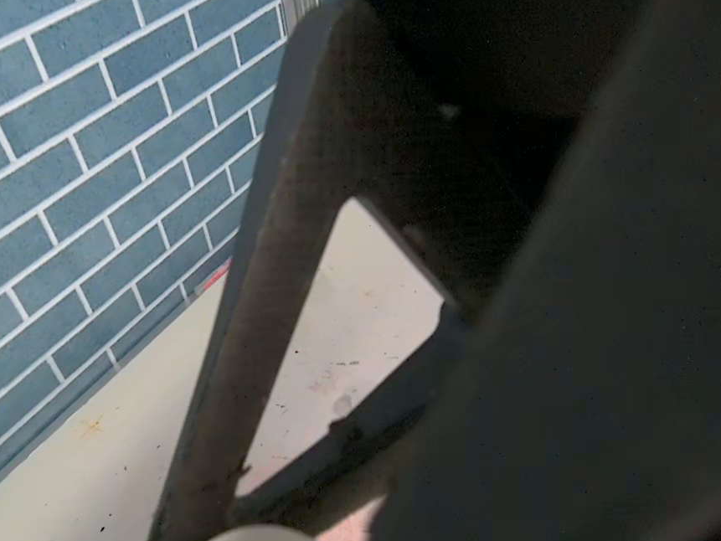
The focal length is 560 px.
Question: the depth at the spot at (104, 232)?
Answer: Roughly 0.570 m.

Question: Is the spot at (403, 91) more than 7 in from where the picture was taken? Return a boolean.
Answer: False

